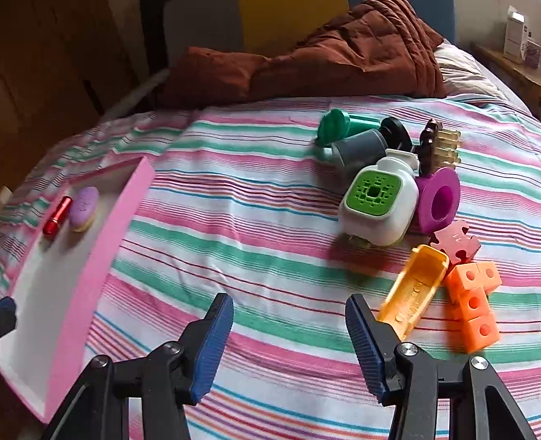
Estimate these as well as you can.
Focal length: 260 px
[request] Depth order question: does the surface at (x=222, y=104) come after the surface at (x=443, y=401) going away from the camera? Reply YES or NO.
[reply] YES
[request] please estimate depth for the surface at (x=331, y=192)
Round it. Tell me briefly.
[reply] About 22cm from the camera.
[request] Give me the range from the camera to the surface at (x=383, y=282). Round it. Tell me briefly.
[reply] Roughly 16cm.
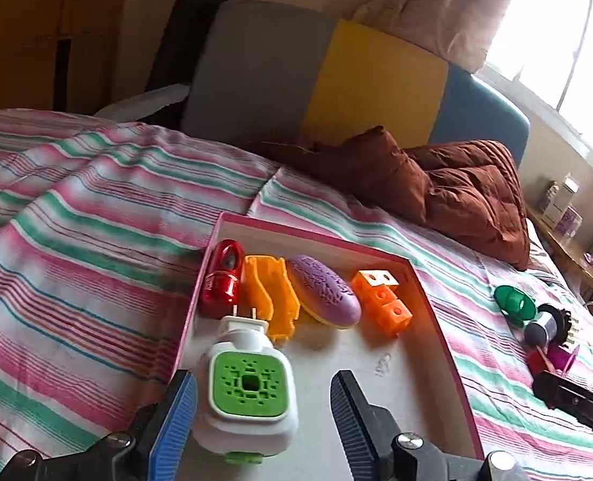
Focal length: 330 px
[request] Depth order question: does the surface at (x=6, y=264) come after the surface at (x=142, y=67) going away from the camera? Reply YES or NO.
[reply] NO
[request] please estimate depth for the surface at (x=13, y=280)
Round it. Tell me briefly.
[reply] About 17cm from the camera.
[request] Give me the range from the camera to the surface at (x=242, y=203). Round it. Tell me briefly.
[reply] Roughly 36cm.
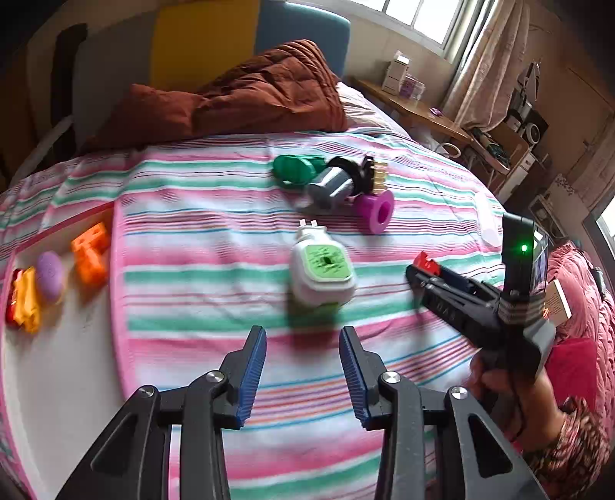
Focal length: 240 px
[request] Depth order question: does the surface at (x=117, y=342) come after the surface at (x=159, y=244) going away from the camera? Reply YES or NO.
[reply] NO
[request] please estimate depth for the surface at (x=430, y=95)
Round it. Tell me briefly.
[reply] About 108cm from the camera.
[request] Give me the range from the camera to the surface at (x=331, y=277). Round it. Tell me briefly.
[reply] Roughly 18cm.
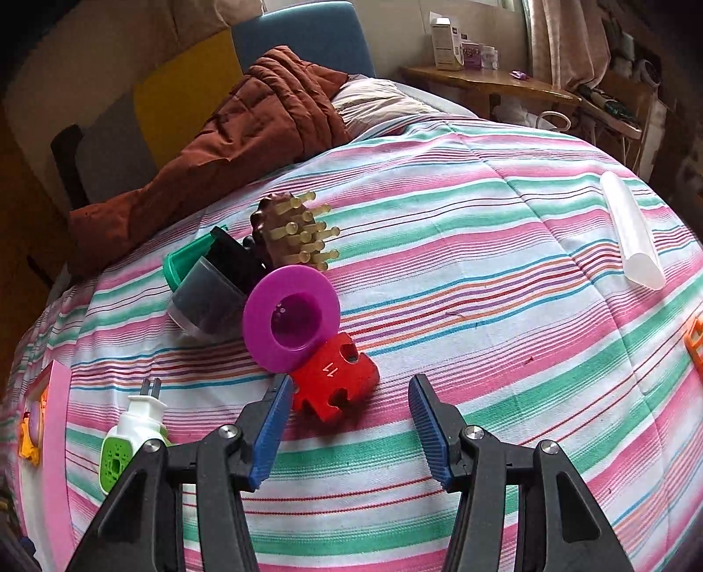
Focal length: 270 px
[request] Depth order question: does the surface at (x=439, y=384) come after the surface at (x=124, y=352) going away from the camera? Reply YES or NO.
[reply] NO
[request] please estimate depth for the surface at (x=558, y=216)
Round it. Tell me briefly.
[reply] About 17cm from the camera.
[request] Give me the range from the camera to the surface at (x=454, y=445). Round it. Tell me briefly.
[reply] Roughly 7cm.
